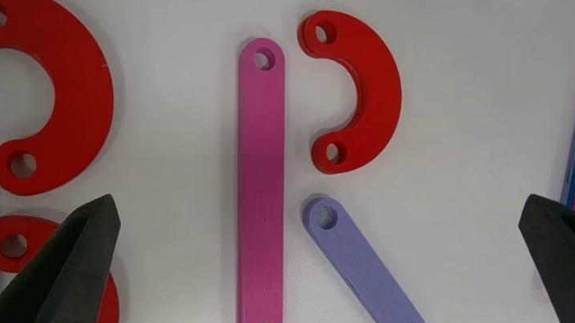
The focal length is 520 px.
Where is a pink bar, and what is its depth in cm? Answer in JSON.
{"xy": [261, 81], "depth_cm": 21.1}
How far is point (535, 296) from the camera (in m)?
0.281
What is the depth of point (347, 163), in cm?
22.8
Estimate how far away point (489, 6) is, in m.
0.258
